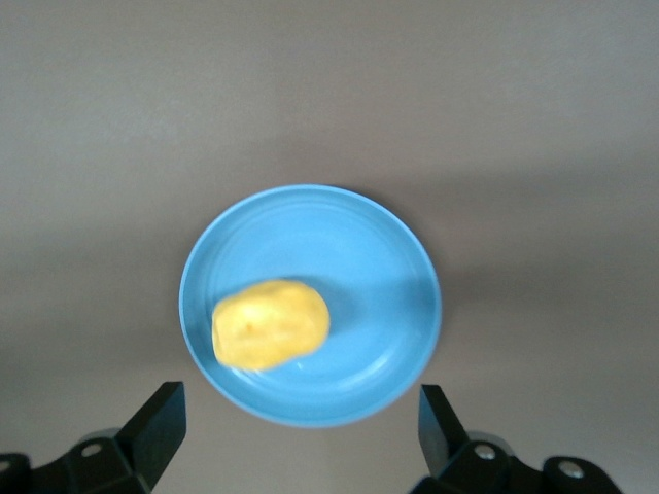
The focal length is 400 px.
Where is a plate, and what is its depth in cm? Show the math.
Pixel: (325, 237)
Opposite edges: (179, 305), (441, 305)
Apparent size = 441 - 179 = 262 px
Physical size: about 20.2 cm
Depth = focal length * physical size / apparent size = 400 * 20.2 / 262 = 30.8 cm
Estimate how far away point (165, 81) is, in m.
0.289
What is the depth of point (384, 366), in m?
0.332
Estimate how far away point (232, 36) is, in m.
0.281
